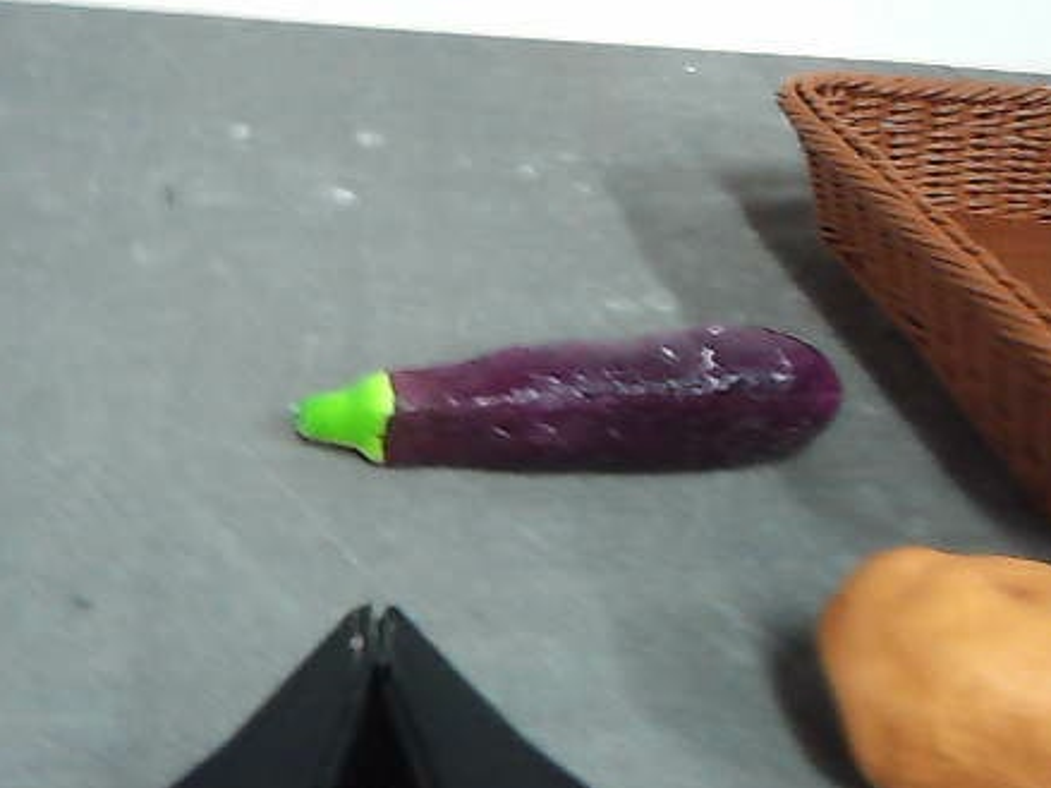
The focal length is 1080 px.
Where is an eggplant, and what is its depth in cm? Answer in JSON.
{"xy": [611, 401], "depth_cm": 32.3}
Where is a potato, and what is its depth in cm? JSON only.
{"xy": [985, 698], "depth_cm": 21.9}
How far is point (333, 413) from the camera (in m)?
0.33
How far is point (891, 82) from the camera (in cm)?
49.8
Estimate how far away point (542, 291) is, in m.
0.44
